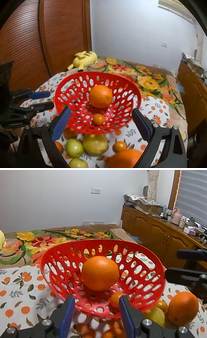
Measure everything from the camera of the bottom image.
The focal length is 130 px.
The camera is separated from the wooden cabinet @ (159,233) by 1.6 m.
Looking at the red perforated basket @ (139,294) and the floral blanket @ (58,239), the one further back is the floral blanket.
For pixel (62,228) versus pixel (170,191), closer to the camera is pixel (62,228).
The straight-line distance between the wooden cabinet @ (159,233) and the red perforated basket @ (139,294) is 1.5 m.
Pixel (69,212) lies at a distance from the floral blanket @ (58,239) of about 1.1 m.
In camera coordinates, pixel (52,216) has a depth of 1.9 m.
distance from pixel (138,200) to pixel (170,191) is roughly 0.6 m
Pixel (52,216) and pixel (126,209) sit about 1.3 m from each other.
